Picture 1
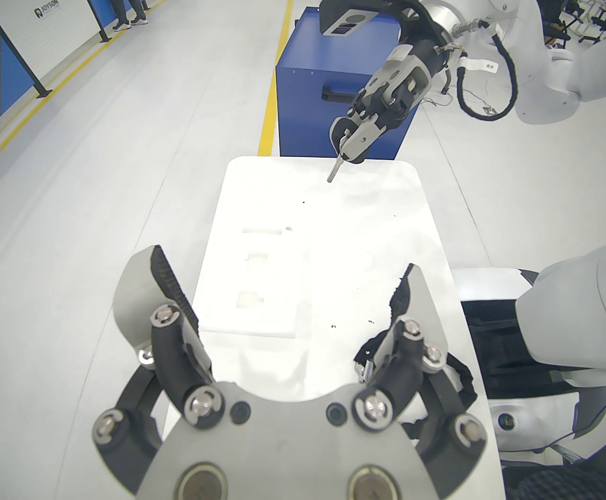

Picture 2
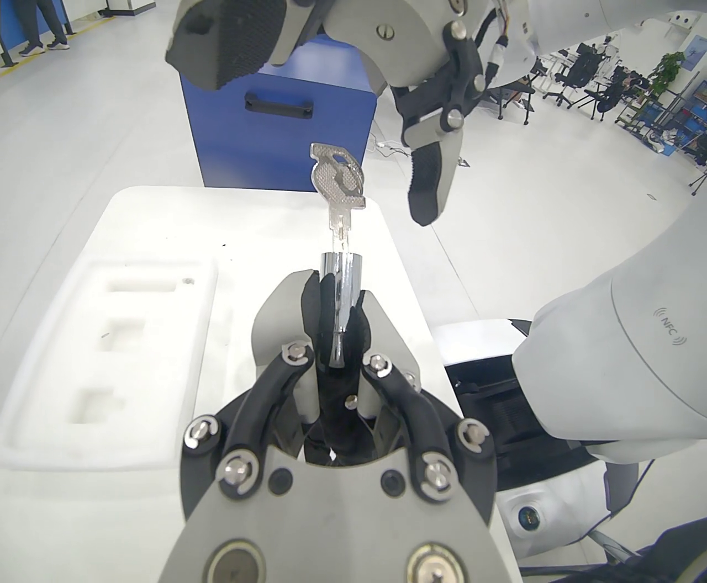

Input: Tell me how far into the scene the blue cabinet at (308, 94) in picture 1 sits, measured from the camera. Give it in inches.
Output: Roughly 25.1 in
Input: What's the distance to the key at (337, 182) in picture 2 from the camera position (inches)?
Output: Roughly 4.9 in
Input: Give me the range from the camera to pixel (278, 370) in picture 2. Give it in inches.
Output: Roughly 3.2 in
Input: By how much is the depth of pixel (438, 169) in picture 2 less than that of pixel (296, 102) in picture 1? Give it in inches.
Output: 20.9 in
